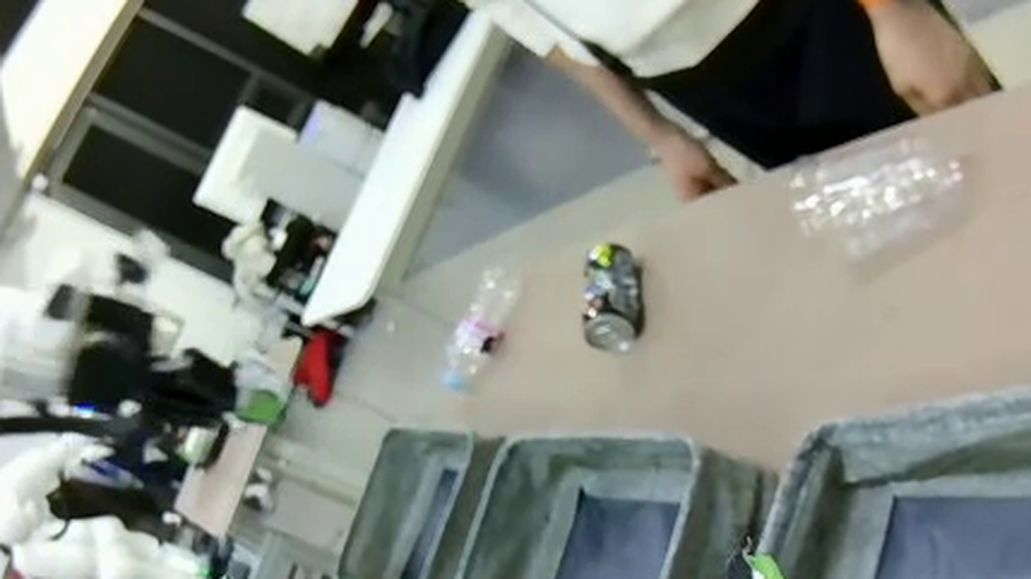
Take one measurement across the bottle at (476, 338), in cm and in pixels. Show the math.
Real size ≈ 17.1 cm
Edge pixels: (452, 387), (509, 273)
Apparent size = sqrt((509 - 452)^2 + (387 - 273)^2) = 127 px
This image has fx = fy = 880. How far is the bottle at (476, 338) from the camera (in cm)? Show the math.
Distance = focal length * real size / apparent size = 880 * 17.1 / 127 = 118.5 cm
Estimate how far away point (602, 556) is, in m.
0.750
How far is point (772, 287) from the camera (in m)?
0.703
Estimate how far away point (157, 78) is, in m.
5.623
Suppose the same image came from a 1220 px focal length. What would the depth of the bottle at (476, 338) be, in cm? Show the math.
Distance = focal length * real size / apparent size = 1220 * 17.1 / 127 = 164.3 cm
